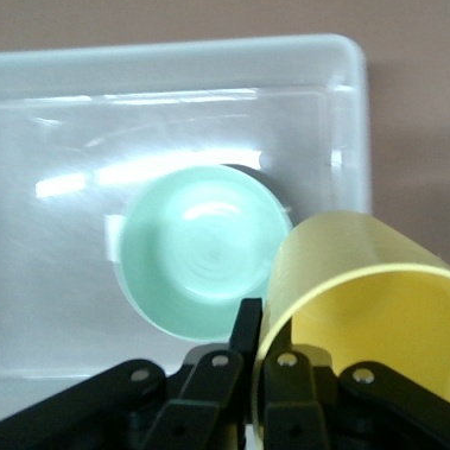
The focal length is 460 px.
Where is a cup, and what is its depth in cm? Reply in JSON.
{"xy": [203, 230], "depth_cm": 35.2}
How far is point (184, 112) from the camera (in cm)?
34.8
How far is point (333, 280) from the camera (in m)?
0.124
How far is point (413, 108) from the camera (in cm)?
34.7
